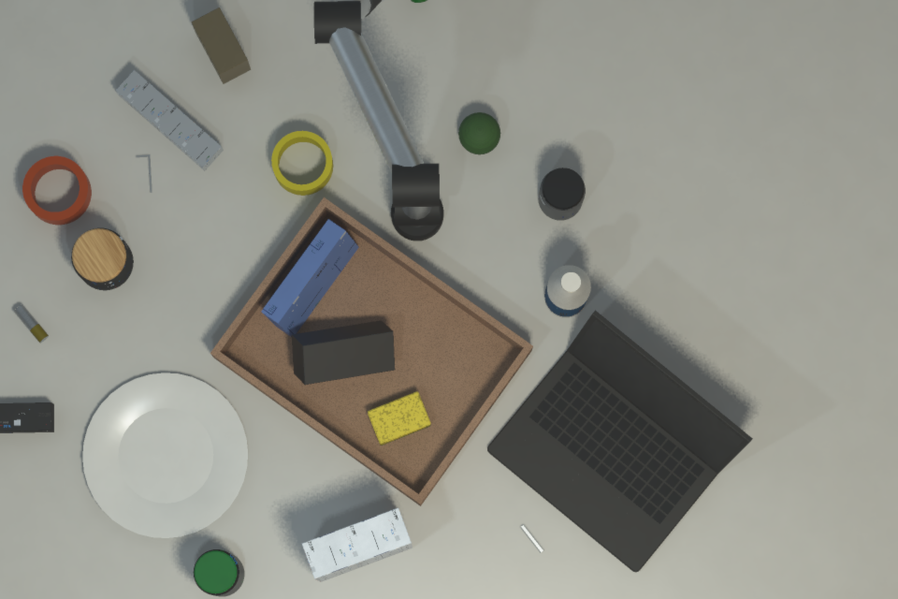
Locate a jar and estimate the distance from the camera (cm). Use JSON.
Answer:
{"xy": [561, 194], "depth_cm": 442.1}

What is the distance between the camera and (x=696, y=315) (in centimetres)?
450.6

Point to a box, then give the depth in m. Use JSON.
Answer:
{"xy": [343, 352], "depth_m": 4.402}

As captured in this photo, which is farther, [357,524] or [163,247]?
[163,247]

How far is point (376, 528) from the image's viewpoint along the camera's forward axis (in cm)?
423.5

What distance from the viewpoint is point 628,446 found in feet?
14.661

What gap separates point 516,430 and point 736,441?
362 millimetres

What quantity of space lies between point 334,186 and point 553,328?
413 mm

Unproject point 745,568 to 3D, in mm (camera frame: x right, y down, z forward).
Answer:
(462, 419, 4460)

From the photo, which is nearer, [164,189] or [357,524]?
[357,524]

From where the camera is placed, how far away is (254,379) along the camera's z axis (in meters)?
4.416

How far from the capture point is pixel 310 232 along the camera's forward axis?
14.700 ft

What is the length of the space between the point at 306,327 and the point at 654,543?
641mm

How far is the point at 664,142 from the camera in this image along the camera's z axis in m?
4.539

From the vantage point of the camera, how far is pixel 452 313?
450.2 cm

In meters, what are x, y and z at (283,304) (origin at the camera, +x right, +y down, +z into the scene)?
(-0.254, 0.008, 4.407)

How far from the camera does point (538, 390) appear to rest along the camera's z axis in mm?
4479

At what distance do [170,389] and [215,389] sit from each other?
0.071 m
